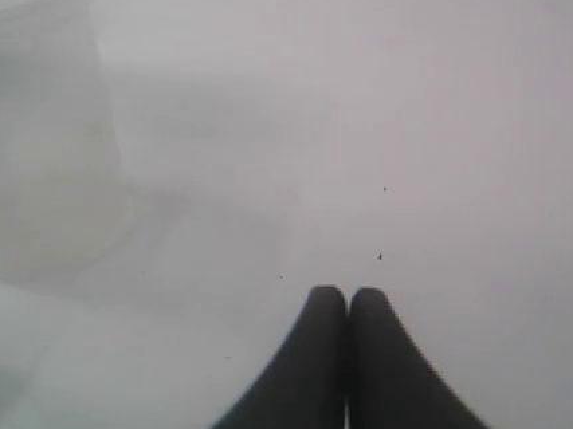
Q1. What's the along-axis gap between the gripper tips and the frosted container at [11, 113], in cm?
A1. Estimated 15.5 cm.

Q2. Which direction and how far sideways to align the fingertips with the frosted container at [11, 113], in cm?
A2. Around 12.9 cm to the left.

